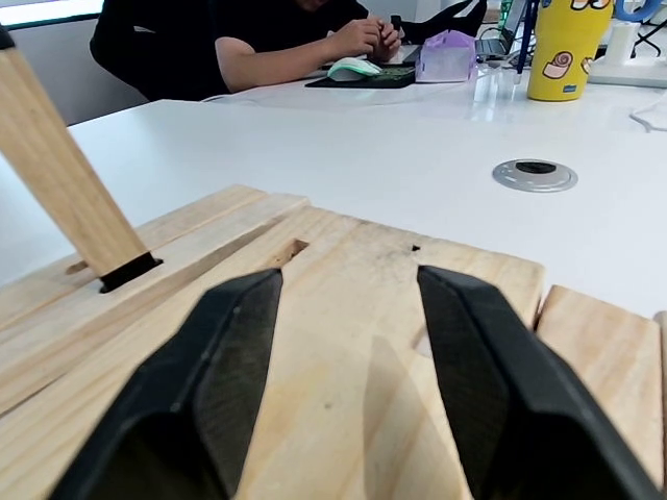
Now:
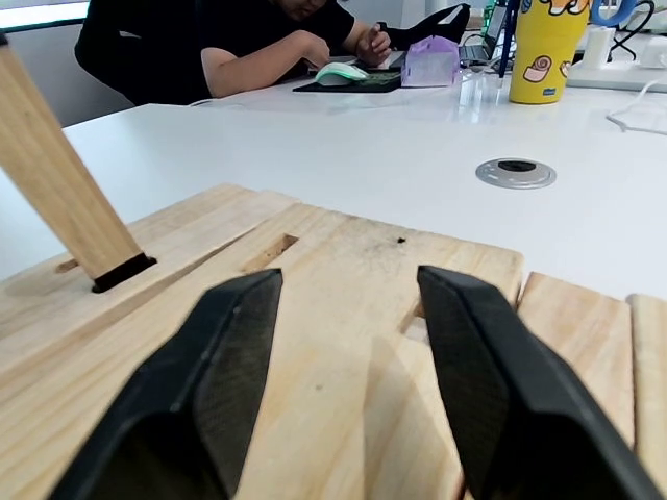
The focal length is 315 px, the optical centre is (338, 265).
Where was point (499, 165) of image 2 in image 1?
[517, 166]
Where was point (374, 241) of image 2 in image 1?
[387, 248]
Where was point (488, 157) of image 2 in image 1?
[505, 158]
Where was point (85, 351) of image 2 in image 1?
[92, 359]
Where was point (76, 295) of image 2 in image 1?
[84, 295]
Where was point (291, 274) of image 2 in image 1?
[300, 281]
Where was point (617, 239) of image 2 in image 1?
[643, 248]
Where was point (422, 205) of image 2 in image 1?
[436, 208]
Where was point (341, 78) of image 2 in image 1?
[353, 73]
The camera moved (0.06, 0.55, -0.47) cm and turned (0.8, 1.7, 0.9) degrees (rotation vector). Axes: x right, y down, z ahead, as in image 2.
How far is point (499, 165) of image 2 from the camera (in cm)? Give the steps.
Match in image 1: (517, 166)
Lens distortion: small
Without the rotation = (517, 166) rotated by (-0.8, -1.7, -0.9) degrees = (503, 170)
Parallax in y = 170 - 165 = 5 px, too small to triangulate
Estimated depth ≈ 27.1 cm
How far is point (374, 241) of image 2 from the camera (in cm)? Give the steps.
Match in image 1: (387, 248)
Lens distortion: small
Without the rotation = (387, 248) rotated by (-0.8, -1.7, -0.9) degrees = (377, 252)
Parallax in y = 252 - 241 = 11 px
Pixels from centre = 252 - 265 = -13 px
Depth = (focal length · move down - pixels from centre · move ahead) / parallax = (315 · 0.55 - (-13) · (-0.47)) / 11 = (173.25 - 6.11) / 11 = 167.14 / 11 = 15.2 cm
